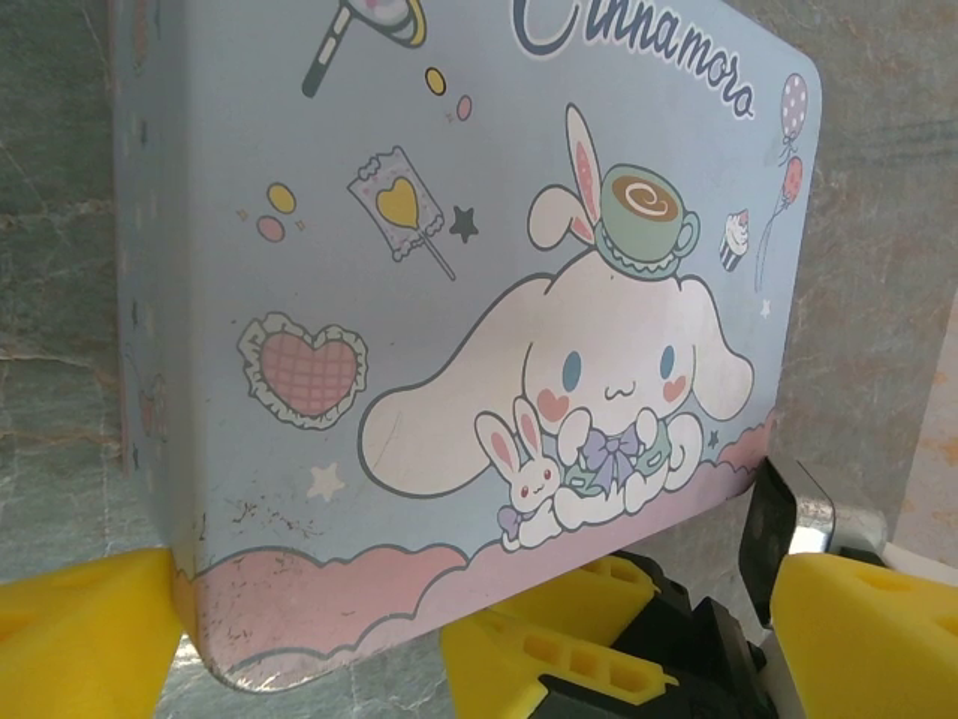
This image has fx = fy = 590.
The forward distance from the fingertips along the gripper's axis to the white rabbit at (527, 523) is 24 millimetres.
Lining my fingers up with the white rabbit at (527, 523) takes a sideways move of 10 millimetres to the right.
